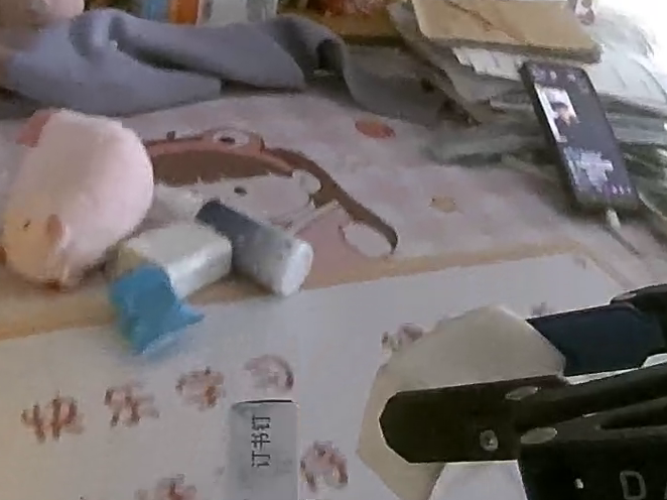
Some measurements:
Input: Keeping the camera still, which direction would the phone have to move to be centred left-to-right in the image? Answer left or right.
Output: left
Input: Which direction on screen, down or up, brings the phone to the pink plush toy?
Output: down
Input: Does the pink plush toy have a width above 0.12 meters?
Output: nope
